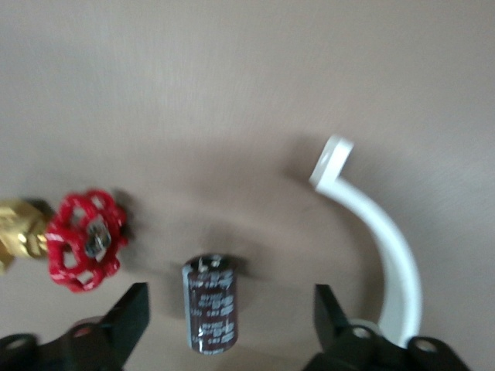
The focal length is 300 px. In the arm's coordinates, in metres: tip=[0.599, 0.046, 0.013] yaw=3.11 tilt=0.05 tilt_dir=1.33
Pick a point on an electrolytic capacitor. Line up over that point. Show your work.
Electrolytic capacitor: pixel (209, 304)
Spot straight below the gripper: (231, 301)
Offset right in the picture ≈ -0.010 m
Offset up in the picture ≈ 0.003 m
Picture right, in the arm's axes = (cos(yaw), sin(yaw)) = (cos(3.11), sin(3.11)) = (-1.000, 0.032)
Picture up, in the arm's axes = (-sin(yaw), cos(yaw)) = (-0.032, -1.000)
Move = offset right × picture right + offset up × picture up = -0.010 × (-1.000, 0.032) + 0.003 × (-0.032, -1.000) = (0.010, -0.003) m
New position = tip + move = (0.599, 0.046) + (0.010, -0.003) = (0.609, 0.043) m
Distance to move = √(0.010² + (-0.003)²) = 0.010 m
Lined up before moving (within 0.02 m)? 0.010 < 0.02, so yes
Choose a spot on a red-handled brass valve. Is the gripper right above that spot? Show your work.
Red-handled brass valve: pixel (81, 239)
Spot straight below the gripper: (231, 301)
Offset right in the picture ≈ -0.065 m
Offset up in the picture ≈ 0.043 m
Picture right, in the arm's axes = (cos(yaw), sin(yaw)) = (cos(3.11), sin(3.11)) = (-1.000, 0.032)
Picture up, in the arm's axes = (-sin(yaw), cos(yaw)) = (-0.032, -1.000)
Move = offset right × picture right + offset up × picture up = -0.065 × (-1.000, 0.032) + 0.043 × (-0.032, -1.000) = (0.064, -0.045) m
New position = tip + move = (0.599, 0.046) + (0.064, -0.045) = (0.663, 0.001) m
Distance to move = √(0.064² + (-0.045)²) = 0.078 m
Lined up (within 0.02 m)? 0.078 ≥ 0.02, so no
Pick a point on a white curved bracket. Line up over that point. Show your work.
White curved bracket: pixel (382, 239)
Spot straight below the gripper: (231, 301)
Offset right in the picture ≈ 0.081 m
Offset up in the picture ≈ 0.034 m
Picture right, in the arm's axes = (cos(yaw), sin(yaw)) = (cos(3.11), sin(3.11)) = (-1.000, 0.032)
Picture up, in the arm's axes = (-sin(yaw), cos(yaw)) = (-0.032, -1.000)
Move = offset right × picture right + offset up × picture up = 0.081 × (-1.000, 0.032) + 0.034 × (-0.032, -1.000) = (-0.082, -0.031) m
New position = tip + move = (0.599, 0.046) + (-0.082, -0.031) = (0.517, 0.015) m
Distance to move = √((-0.082)² + (-0.031)²) = 0.088 m
Lined up before moving (within 0.02 m)? 0.088 ≥ 0.02, so no
